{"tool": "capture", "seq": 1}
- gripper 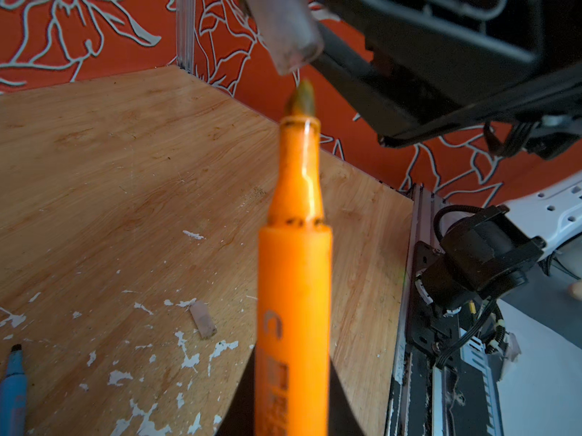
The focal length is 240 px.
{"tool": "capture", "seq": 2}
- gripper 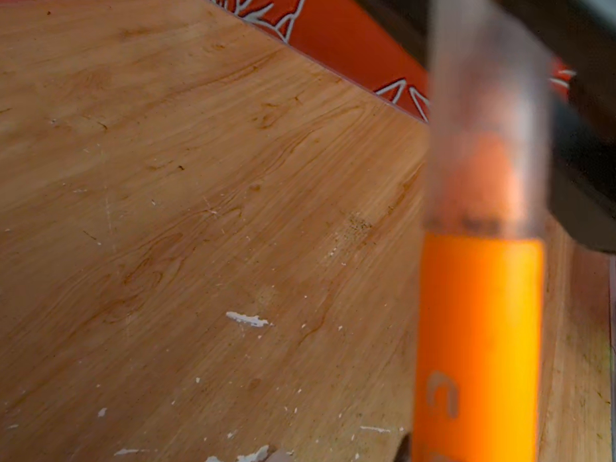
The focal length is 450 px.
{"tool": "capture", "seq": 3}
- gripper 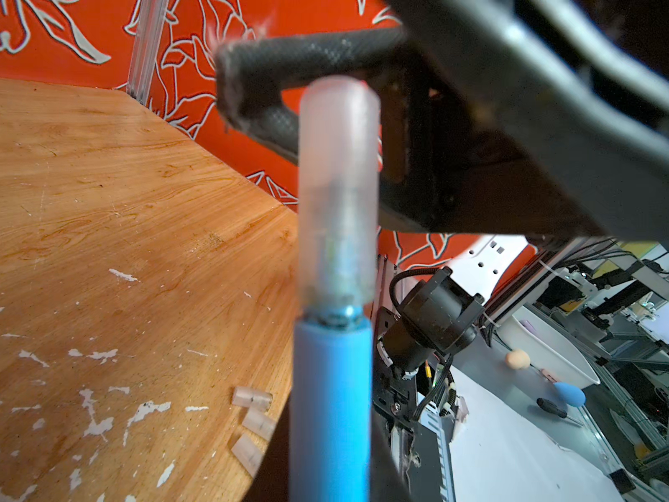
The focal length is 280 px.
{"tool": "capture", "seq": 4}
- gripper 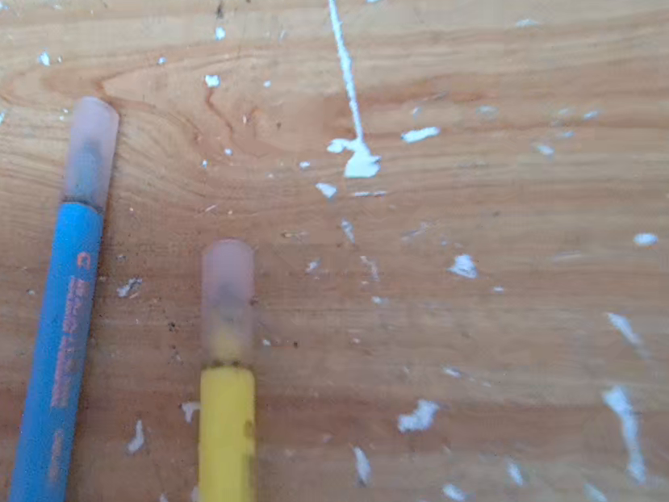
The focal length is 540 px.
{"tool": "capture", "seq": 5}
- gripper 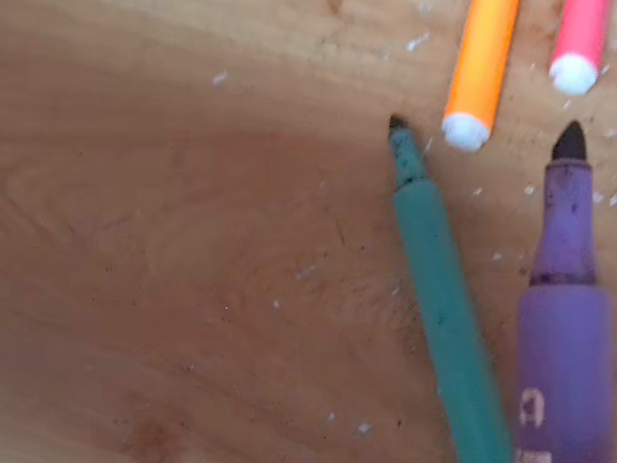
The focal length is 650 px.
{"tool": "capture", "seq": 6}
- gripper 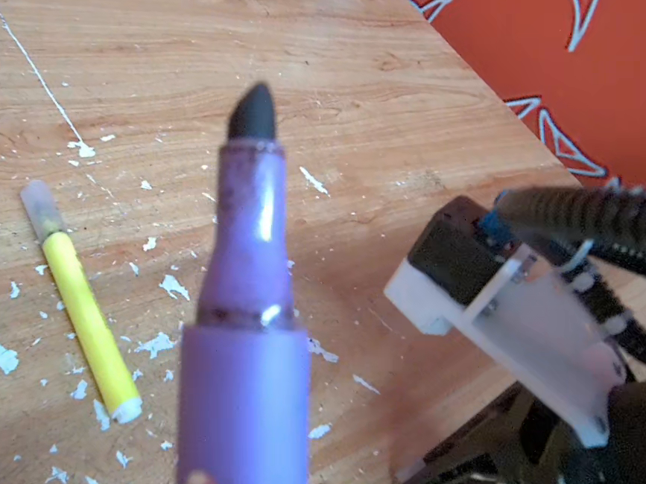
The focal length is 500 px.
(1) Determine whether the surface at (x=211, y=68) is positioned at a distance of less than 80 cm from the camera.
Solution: Yep
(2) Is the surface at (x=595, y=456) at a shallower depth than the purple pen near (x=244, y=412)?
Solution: Nope
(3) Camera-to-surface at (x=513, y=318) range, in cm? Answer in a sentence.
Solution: The depth of the surface at (x=513, y=318) is 21.0 cm.
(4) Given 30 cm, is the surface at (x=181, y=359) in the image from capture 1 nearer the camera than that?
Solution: Yep
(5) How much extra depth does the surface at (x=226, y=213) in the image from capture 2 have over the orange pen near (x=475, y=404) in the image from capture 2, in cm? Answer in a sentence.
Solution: Subtracting the depth of the orange pen near (x=475, y=404) in the image from capture 2 from that of the surface at (x=226, y=213) in the image from capture 2 gives 37.3 cm.
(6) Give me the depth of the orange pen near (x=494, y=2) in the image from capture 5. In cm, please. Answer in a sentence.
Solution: From where the picture was taken, the orange pen near (x=494, y=2) in the image from capture 5 is about 20.4 cm away.
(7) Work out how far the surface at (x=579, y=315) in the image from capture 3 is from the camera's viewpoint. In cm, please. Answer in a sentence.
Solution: The surface at (x=579, y=315) in the image from capture 3 lies at roughly 109.7 cm from the camera.
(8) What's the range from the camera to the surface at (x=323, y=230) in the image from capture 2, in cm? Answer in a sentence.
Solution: In camera coordinates, the surface at (x=323, y=230) in the image from capture 2 has a depth of 42.6 cm.
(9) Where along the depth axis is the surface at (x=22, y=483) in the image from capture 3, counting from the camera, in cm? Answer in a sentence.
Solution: The surface at (x=22, y=483) in the image from capture 3 has a depth from the camera of 16.4 cm.
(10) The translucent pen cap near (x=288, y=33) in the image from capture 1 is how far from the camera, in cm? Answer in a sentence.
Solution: The distance from the camera to the translucent pen cap near (x=288, y=33) in the image from capture 1 is 6.7 cm.
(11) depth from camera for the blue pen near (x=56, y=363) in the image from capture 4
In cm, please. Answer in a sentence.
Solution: The blue pen near (x=56, y=363) in the image from capture 4 has a depth from the camera of 14.0 cm.
